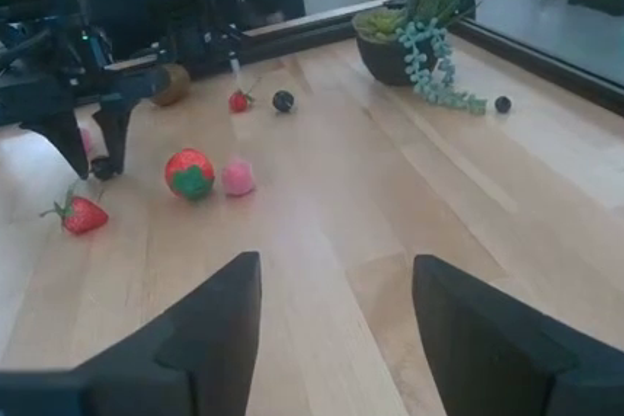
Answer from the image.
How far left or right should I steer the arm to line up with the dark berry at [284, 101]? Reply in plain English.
The side offset from the fingertips to the dark berry at [284, 101] works out to 0.025 m left.
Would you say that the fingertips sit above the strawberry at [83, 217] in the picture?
No.
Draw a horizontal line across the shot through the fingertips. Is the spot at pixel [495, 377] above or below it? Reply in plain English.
In the shot, the spot at pixel [495, 377] is below the fingertips.
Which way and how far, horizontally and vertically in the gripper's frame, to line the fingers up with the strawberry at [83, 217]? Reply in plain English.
The in-plane displacement from the gripper axis to the strawberry at [83, 217] amounts to 0.191 m left and 0.097 m down.
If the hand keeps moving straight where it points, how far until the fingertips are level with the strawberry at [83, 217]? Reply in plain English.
Depth-wise, along the approach, the strawberry at [83, 217] lies in front of the fingers by 0.274 m.
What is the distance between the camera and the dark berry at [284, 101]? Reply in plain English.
The dark berry at [284, 101] has a depth from the camera of 0.530 m.
